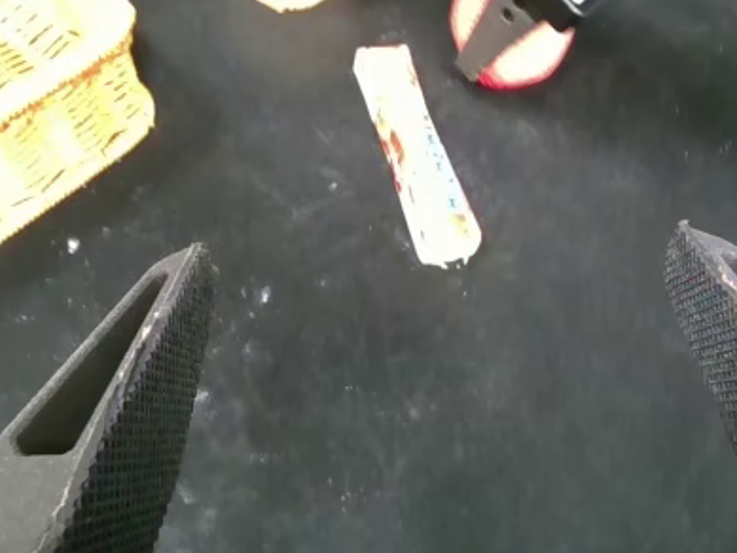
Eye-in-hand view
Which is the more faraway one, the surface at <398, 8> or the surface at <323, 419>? The surface at <398, 8>.
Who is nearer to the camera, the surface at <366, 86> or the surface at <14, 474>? The surface at <14, 474>.
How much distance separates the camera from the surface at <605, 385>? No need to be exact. Approx. 287 millimetres.
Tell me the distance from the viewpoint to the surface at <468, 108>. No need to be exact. Approx. 350 millimetres.
